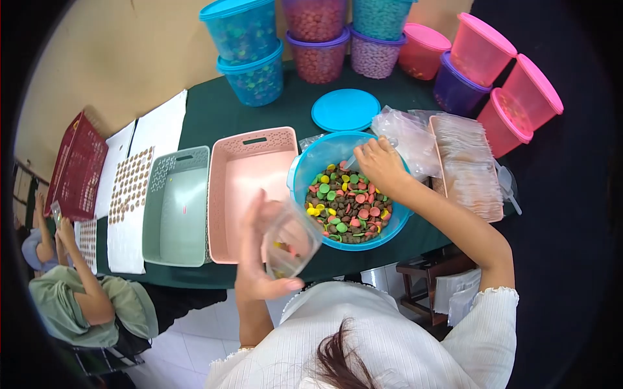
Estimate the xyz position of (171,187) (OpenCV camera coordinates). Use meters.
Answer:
(-0.465, -0.003, 0.516)

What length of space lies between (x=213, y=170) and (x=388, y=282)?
45.80 inches

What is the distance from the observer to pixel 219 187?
48.9 cm

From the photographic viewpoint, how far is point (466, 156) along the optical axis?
1.271ft

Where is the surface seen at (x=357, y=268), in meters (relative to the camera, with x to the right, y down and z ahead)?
(0.097, 0.190, 0.439)

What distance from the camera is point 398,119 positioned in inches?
19.12

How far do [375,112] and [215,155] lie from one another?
17.84 inches

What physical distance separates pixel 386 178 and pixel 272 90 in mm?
481

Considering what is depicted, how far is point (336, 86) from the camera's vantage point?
30.24 inches

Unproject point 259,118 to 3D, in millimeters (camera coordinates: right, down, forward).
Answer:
(-193, -236, 623)

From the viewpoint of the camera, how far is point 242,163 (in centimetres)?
54.6

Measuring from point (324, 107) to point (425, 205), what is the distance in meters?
0.425

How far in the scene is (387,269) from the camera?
3.741ft

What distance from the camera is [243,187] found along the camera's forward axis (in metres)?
0.516

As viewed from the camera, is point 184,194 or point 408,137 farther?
point 184,194

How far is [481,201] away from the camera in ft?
1.244

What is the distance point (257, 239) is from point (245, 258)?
26mm

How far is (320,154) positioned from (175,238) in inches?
18.98

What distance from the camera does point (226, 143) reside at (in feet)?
1.627
